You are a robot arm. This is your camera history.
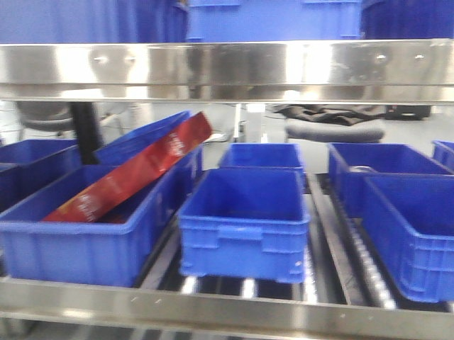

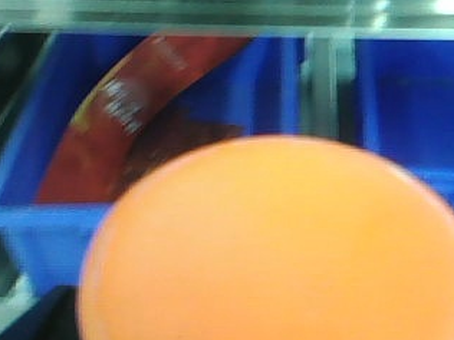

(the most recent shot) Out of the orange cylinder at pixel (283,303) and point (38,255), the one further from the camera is point (38,255).
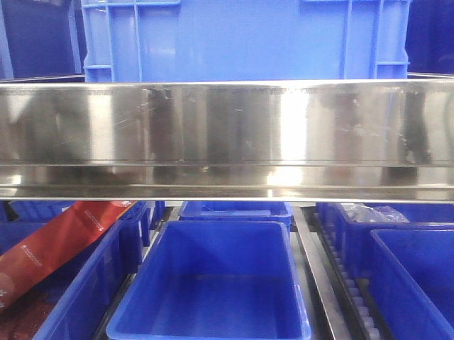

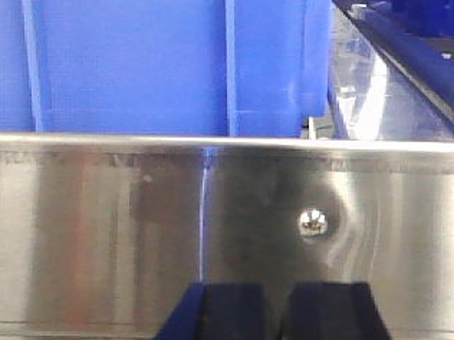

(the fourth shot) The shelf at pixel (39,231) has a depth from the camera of 0.258 m.
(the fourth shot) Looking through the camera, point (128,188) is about 0.255 m away.
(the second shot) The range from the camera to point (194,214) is 0.091 m.
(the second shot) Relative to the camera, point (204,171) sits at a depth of 0.097 m.
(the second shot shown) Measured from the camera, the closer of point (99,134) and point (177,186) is point (177,186).
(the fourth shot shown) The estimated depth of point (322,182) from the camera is 0.239 m.
